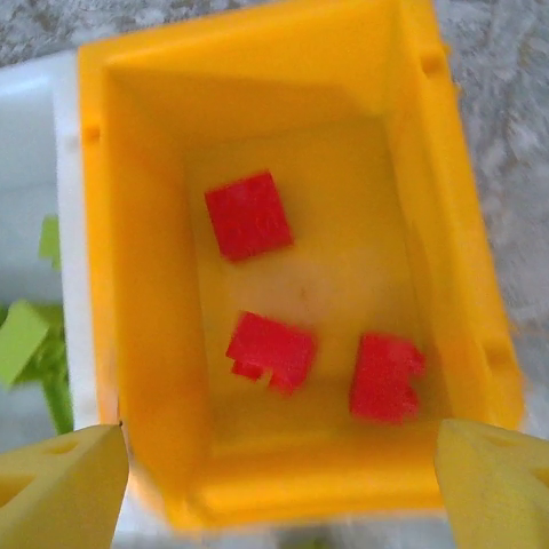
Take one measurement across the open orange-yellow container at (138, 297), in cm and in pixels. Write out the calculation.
Physical size ≈ 12.0 cm
Edges: (90, 279), (487, 244)
Apparent size = √((487 − 90)² + (279 − 244)²) = 399 px
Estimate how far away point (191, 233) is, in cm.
21.5
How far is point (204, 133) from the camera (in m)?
0.21
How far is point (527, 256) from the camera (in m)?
0.20
